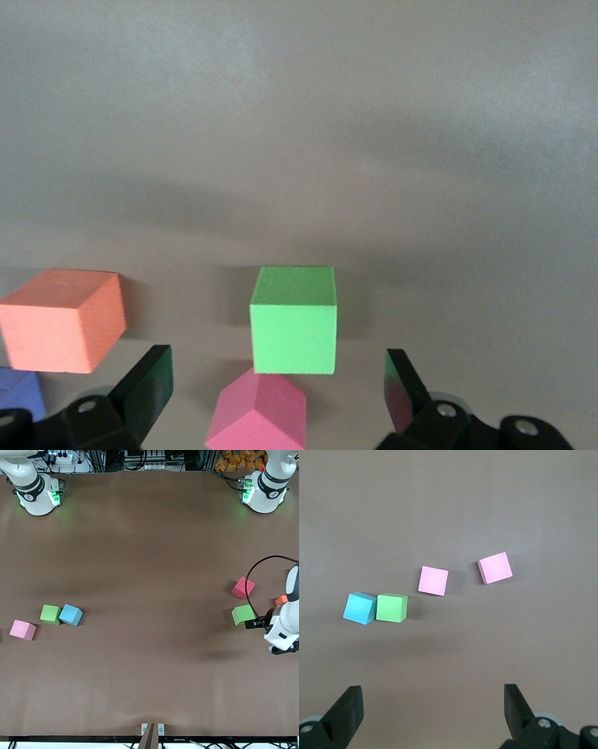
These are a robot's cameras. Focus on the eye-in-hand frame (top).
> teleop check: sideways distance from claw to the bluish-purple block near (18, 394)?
0.259 m to the left
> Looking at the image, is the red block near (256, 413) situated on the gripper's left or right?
left
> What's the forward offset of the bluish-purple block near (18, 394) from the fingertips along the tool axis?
~0.169 m
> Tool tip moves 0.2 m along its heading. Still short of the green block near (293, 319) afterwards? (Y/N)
N
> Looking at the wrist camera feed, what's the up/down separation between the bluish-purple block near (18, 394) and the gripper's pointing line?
0.110 m down
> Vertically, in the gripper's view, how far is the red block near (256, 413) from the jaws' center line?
0.096 m down
